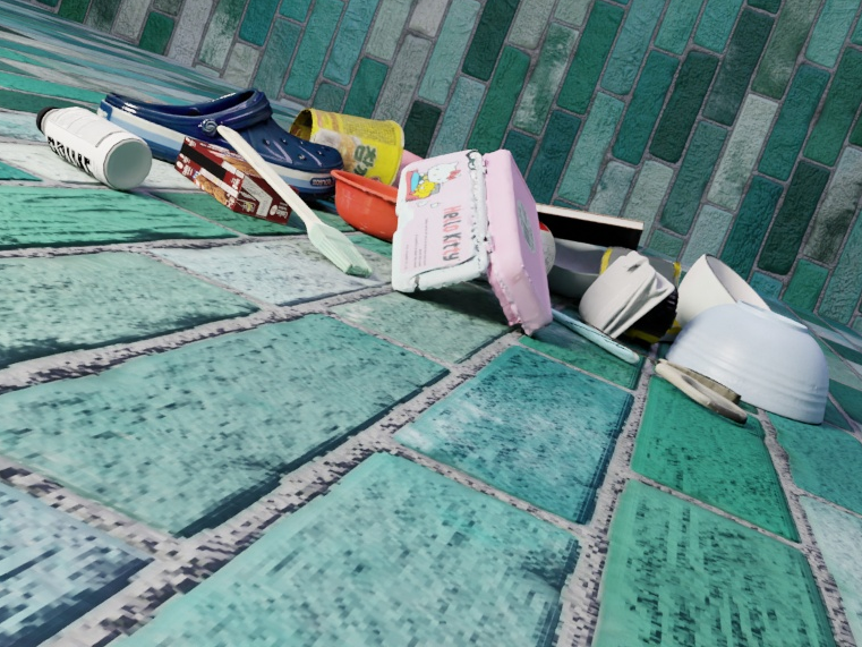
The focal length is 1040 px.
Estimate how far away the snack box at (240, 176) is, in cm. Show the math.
Edge pixels: (181, 146), (288, 219)
Physical size ≈ 11.3 cm
Apparent size = √((288 - 181)² + (219 - 146)²) = 130 px
Distance from the camera = focal length × physical size / apparent size = 1040 × 11.3 / 130 = 90.4 cm
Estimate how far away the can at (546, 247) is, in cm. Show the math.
Edge pixels: (467, 281), (542, 221)
Physical size ≈ 9.2 cm
Apparent size = √((542 - 467)² + (281 - 221)²) = 96 px
Distance from the camera = focal length × physical size / apparent size = 1040 × 9.2 / 96 = 99.7 cm
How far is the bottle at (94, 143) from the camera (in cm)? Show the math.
Edge pixels: (37, 115), (148, 175)
Physical size ≈ 9.4 cm
Apparent size = √((148 - 37)² + (175 - 115)²) = 126 px
Distance from the camera = focal length × physical size / apparent size = 1040 × 9.4 / 126 = 77.6 cm
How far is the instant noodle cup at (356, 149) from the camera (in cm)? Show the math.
Edge pixels: (291, 123), (402, 158)
Physical size ≈ 13.1 cm
Apparent size = √((402 - 291)² + (158 - 123)²) = 116 px
Distance from the camera = focal length × physical size / apparent size = 1040 × 13.1 / 116 = 117.4 cm
